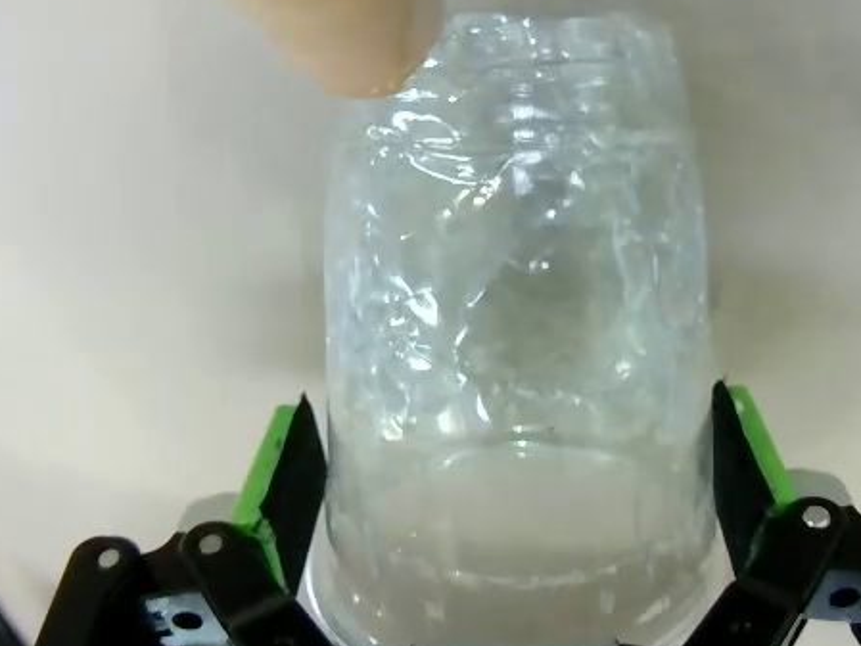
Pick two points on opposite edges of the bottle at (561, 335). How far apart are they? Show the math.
Real span ≈ 8.8 cm
Edges: (325, 334), (712, 337)
Apparent span = sqrt((712 - 325)^2 + (337 - 334)^2) = 387 px
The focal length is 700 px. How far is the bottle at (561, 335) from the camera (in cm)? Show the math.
Depth = focal length * real span / apparent span = 700 * 8.8 / 387 = 15.9 cm
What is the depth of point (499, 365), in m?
0.146
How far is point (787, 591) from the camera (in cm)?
7.6
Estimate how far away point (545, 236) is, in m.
0.147
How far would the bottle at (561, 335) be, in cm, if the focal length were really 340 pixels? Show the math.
Depth = focal length * real span / apparent span = 340 * 8.8 / 387 = 7.7 cm
